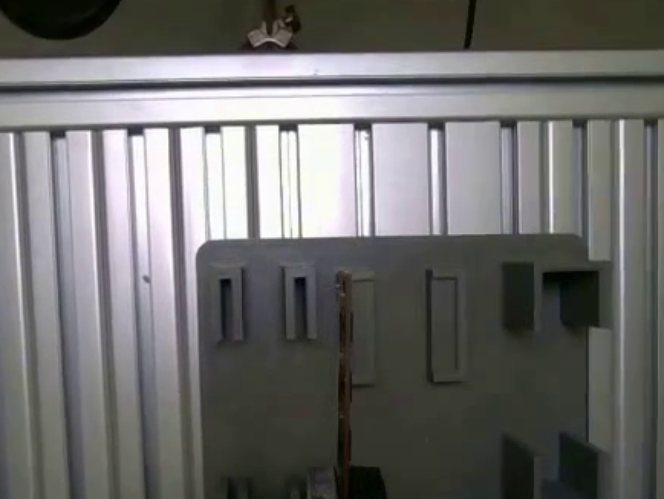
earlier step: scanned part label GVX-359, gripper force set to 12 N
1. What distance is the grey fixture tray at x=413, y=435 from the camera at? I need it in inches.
12.5 inches.
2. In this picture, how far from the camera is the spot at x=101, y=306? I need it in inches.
12.1 inches.
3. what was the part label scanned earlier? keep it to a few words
GVX-359
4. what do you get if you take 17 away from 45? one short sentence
45 minus 17 is 28.
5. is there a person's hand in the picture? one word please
no
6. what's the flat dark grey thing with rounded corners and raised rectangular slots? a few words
a holder plate or fixture tray
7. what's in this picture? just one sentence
a dark grey plate with raised slots and holders lies on a silver, grooved metal surface, with a thin brownish upright strip standing in front of it.
